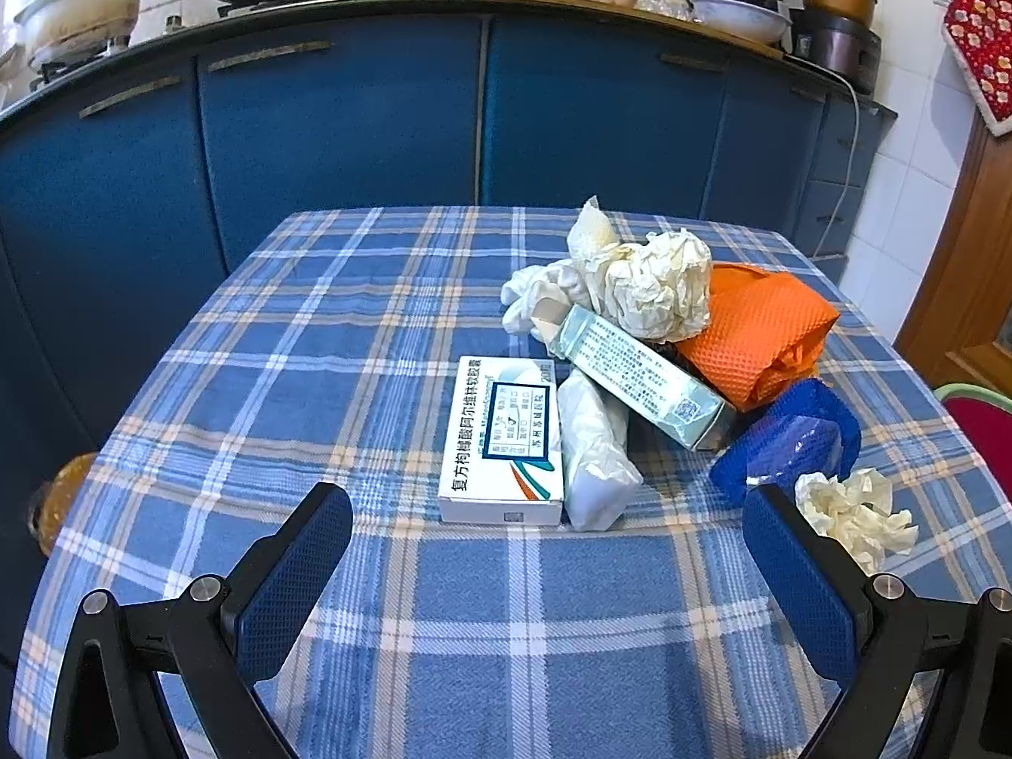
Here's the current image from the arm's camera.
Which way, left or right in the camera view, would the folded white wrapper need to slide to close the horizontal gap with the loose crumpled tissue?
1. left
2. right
2

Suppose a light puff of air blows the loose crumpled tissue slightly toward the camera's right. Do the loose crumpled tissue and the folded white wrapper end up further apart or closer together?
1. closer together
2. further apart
2

